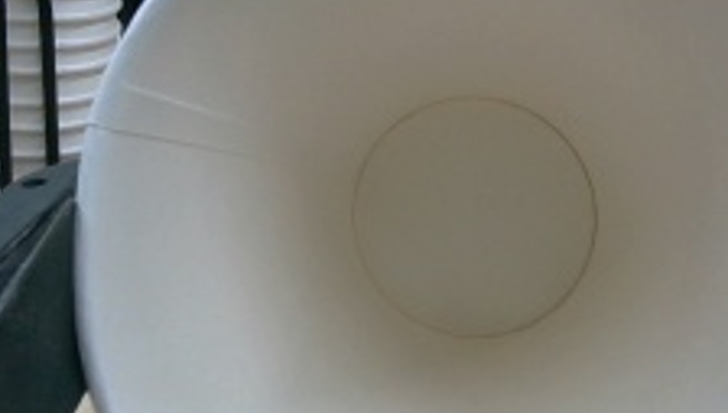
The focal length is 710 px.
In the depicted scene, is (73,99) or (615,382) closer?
(615,382)

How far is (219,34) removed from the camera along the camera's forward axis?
7.9 cm

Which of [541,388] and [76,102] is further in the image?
[76,102]

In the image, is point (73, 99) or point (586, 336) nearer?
point (586, 336)

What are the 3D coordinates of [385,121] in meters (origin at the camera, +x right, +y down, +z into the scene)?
(0.003, -0.013, 0.111)

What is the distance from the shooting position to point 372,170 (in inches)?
4.68

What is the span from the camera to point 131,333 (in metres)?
0.080

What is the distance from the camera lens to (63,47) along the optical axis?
0.311 meters

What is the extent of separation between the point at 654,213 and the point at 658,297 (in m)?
0.011

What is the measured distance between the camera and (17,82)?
0.308m

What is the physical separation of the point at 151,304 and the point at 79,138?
0.928 feet

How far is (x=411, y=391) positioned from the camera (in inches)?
4.14

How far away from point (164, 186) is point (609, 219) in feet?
0.210

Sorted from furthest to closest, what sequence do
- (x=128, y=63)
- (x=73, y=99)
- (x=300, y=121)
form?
(x=73, y=99) → (x=300, y=121) → (x=128, y=63)

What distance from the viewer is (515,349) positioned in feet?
0.375

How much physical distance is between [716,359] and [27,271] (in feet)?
0.241

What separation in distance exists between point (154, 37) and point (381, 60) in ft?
0.108

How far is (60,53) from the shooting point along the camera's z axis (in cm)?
31.3

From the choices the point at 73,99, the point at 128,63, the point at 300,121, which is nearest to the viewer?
the point at 128,63

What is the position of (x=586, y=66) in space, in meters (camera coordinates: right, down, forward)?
(0.029, -0.018, 0.090)

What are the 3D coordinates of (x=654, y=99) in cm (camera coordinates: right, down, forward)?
(3.5, -1.3, 8.4)

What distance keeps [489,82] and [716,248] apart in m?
0.039

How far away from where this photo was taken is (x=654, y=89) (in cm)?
8.3
